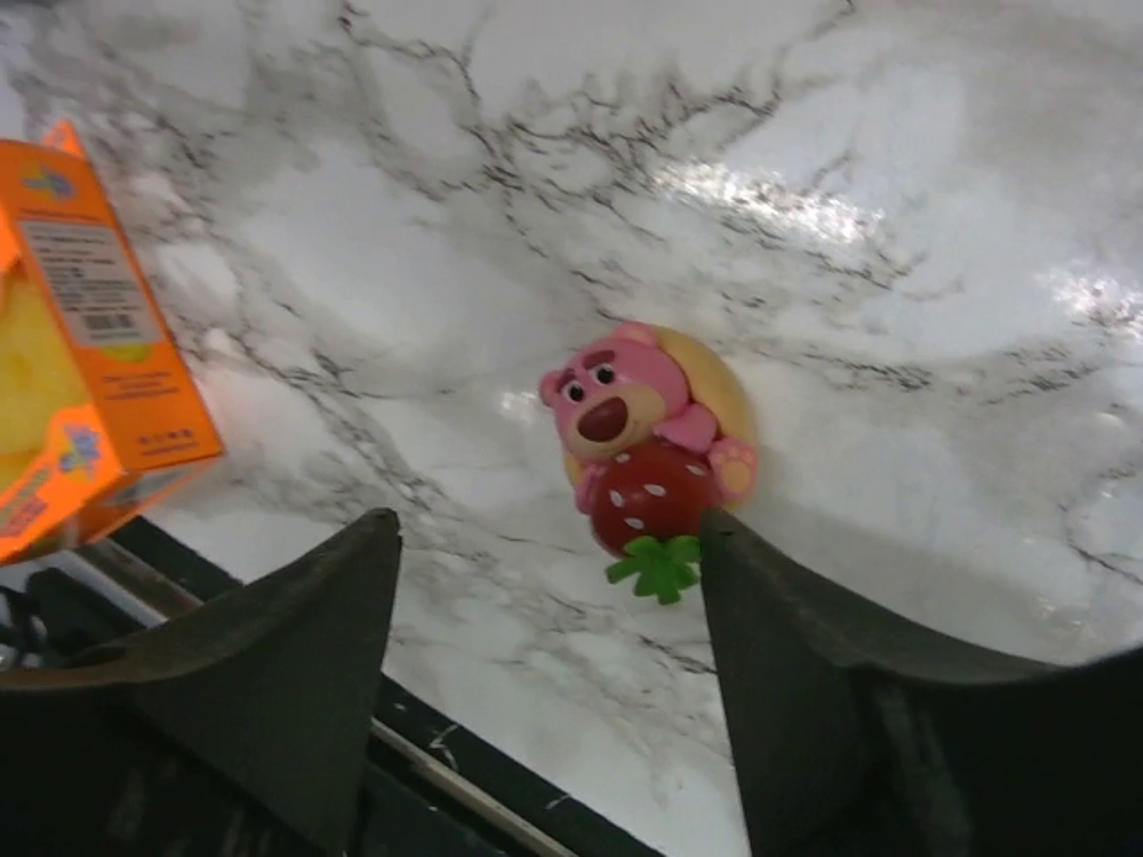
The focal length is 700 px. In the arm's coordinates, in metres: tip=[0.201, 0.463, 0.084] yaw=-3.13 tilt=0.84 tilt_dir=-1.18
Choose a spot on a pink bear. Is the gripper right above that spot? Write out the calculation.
Pink bear: at (647, 445)
Spot straight below the gripper: (582, 506)
Error right in the image ≈ 0.014 m
Error up in the image ≈ 0.014 m
Image right, in the arm's axes = (cos(yaw), sin(yaw)) = (cos(-3.13), sin(-3.13)) = (-1.000, -0.012)
Image up, in the arm's axes = (-sin(yaw), cos(yaw)) = (0.012, -1.000)
Move = error right * image right + error up * image up = 0.014 * (-1.000, -0.012) + 0.014 * (0.012, -1.000) = (-0.014, -0.014) m
New position = tip + move = (0.201, 0.463) + (-0.014, -0.014) = (0.187, 0.449) m
Distance to move = sqrt((-0.014)^2 + (-0.014)^2) = 0.01980 m
Lined up (within 0.02 m)? 0.01980 < 0.02, so yes
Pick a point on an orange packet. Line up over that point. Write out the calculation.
Orange packet: at (72, 357)
Spot straight below the gripper: (582, 506)
Error right in the image ≈ -0.193 m
Error up in the image ≈ 0.036 m
Image right, in the arm's axes = (cos(yaw), sin(yaw)) = (cos(-3.13), sin(-3.13)) = (-1.000, -0.012)
Image up, in the arm's axes = (-sin(yaw), cos(yaw)) = (0.012, -1.000)
Move = error right * image right + error up * image up = -0.193 * (-1.000, -0.012) + 0.036 * (0.012, -1.000) = (0.193, -0.034) m
New position = tip + move = (0.201, 0.463) + (0.193, -0.034) = (0.394, 0.429) m
Distance to move = sqrt(0.193^2 + (-0.034)^2) = 0.196 m
Lined up before the move (within 0.02 m)? 0.196 >= 0.02, so no
